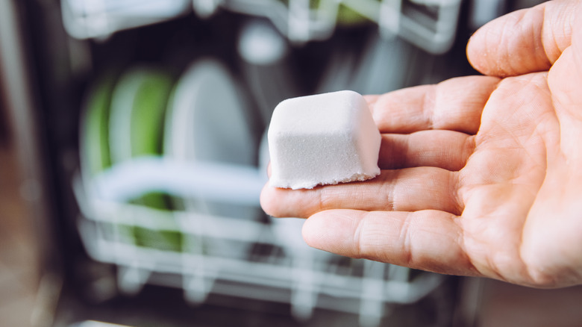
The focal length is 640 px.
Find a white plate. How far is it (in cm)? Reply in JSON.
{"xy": [212, 138], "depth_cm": 73.7}
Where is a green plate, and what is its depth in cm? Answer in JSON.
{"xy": [143, 139], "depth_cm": 75.4}
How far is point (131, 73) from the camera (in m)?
0.745
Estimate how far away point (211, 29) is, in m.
0.706
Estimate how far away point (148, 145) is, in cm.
75.5
